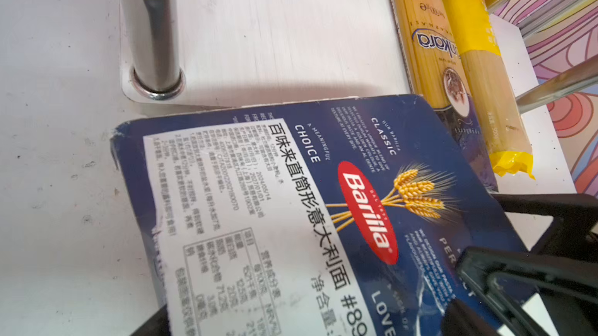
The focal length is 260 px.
* **wrist frame vert delta from the gripper's centerline to the wide Barilla box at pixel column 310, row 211:** up: 0.017 m
* **range to the wide Barilla box:** 0.121 m
